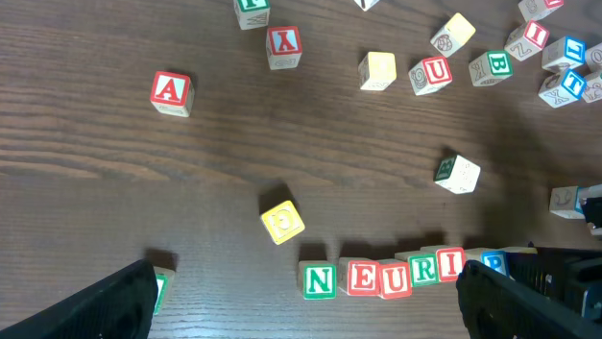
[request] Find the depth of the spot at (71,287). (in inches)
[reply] Close to 10.5 in.
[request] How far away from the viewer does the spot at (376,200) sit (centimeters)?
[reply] The spot at (376,200) sits about 32.9 cm away.
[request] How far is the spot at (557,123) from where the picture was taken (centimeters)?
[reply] It's roughly 38.8 cm from the lens.
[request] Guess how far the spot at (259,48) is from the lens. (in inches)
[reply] It's 13.0 in away.
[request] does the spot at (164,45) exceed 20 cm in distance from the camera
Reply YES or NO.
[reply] YES.
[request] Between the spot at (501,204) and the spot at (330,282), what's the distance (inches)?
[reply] I'd say 9.0 in.
